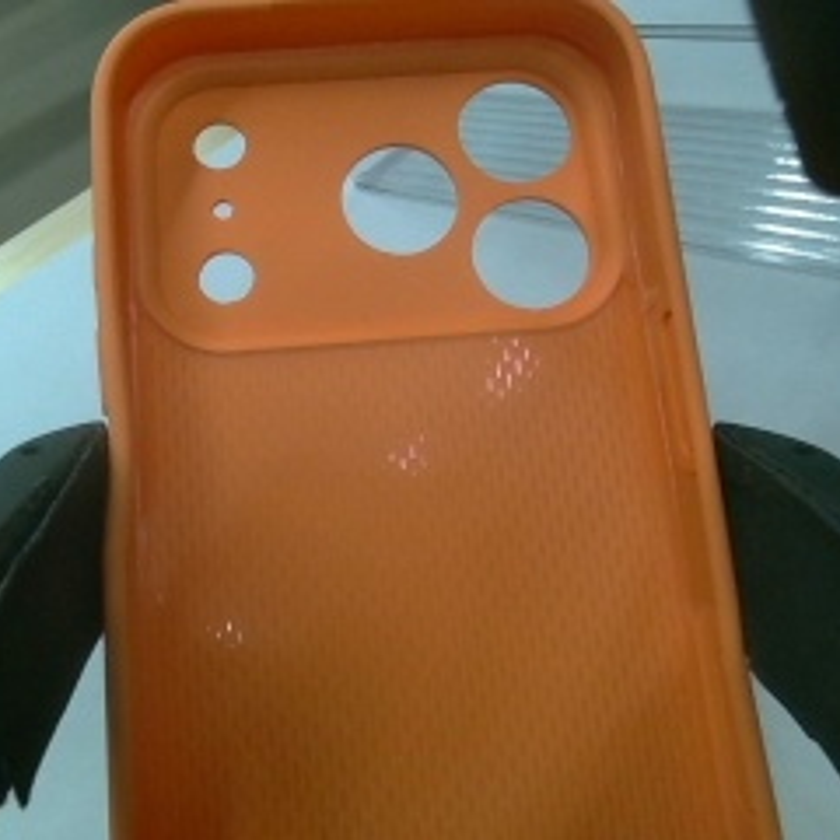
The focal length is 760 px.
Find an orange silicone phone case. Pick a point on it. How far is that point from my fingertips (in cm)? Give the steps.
Where the fingertips would meet: at (398, 471), depth ≈ 11.4 cm
Orange silicone phone case: at (421, 621), depth ≈ 8.8 cm
Ahead = object depth - fingertip depth = 8.8 - 11.4 = -2.6 cm
Right of the fingertips ≈ 0.1 cm
Down from the fingertips ≈ 1.6 cm
Straight-line distance = √(ahead² + right² + down²) = √((-2.6)² + 0.1² + 1.6²) = 3.1 cm
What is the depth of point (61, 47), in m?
1.419
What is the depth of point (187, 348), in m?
0.094
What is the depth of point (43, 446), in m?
0.085
